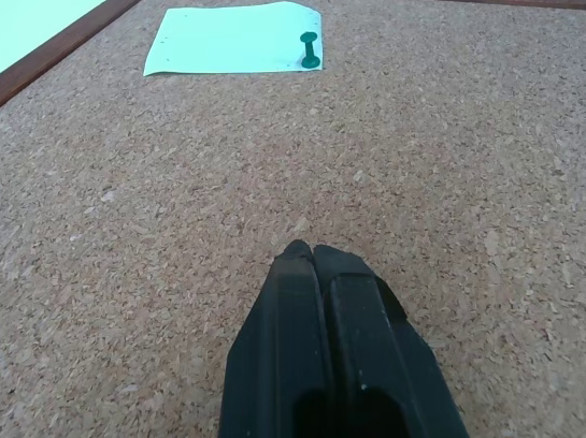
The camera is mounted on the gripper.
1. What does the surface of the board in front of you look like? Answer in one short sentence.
It has a speckled, grainy cork texture in mixed shades of brown and tan.
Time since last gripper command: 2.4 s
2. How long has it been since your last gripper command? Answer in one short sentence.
It has been 2.4 seconds since my last gripper command.
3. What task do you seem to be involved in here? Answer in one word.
Pinning
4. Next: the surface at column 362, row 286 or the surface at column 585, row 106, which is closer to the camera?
The surface at column 362, row 286
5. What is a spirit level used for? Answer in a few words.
Checking if surfaces are level
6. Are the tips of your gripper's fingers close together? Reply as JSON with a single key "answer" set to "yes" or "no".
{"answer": "yes"}
